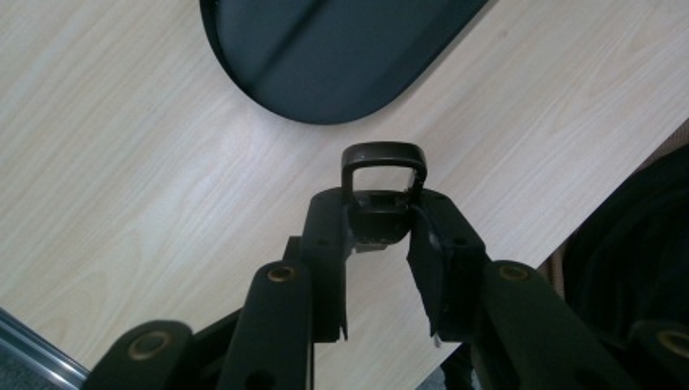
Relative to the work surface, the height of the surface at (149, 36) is 0 cm.
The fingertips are 15 cm off the work surface.
